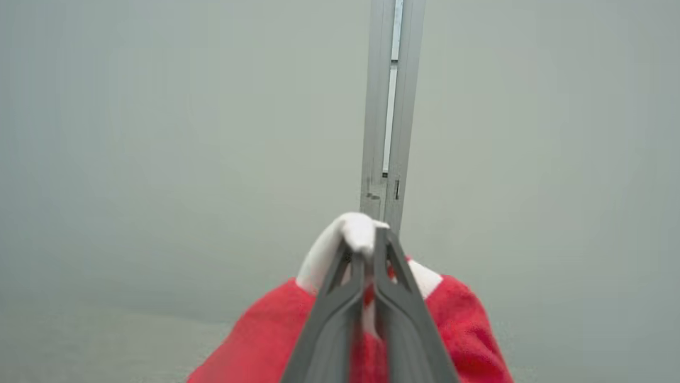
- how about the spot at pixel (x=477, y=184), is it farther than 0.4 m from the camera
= Yes
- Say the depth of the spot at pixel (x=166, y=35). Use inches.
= 23.9
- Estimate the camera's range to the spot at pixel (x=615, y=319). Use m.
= 0.567
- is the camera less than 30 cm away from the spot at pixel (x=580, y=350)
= No
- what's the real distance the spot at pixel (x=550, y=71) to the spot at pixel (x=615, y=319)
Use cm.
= 43.7
